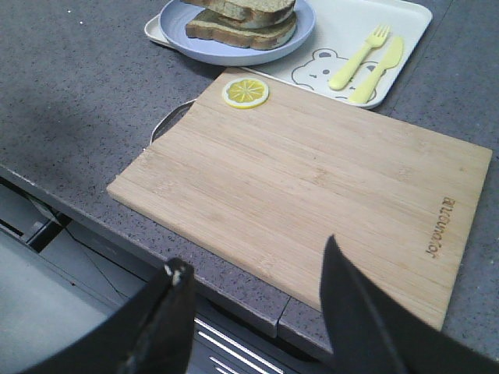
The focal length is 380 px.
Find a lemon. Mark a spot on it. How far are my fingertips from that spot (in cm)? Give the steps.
Where the fingertips would meet: at (256, 283), depth ≈ 11.7 cm
Lemon: at (243, 93), depth ≈ 47.4 cm
Ahead = object depth − fingertip depth = 47.4 − 11.7 = 35.7 cm
Right of the fingertips ≈ -0.7 cm
Down from the fingertips ≈ -13.7 cm
Straight-line distance = √(ahead² + right² + down²) = √(35.7² + (-0.7)² + (-13.7)²) = 38.2 cm
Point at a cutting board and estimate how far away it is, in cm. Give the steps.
Pixel: (257, 183)
Opposite edges: (149, 146), (463, 248)
Size in pixels = √((463 − 149)² + (248 − 146)²) = 330 px
Actual size ≈ 32.6 cm
Depth = focal length × actual size / size in pixels = 380 × 32.6 / 330 = 37.5 cm
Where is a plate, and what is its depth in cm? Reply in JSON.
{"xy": [177, 13], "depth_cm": 58.2}
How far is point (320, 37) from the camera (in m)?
0.572
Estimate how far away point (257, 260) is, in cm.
33.9
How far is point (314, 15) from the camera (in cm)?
54.0
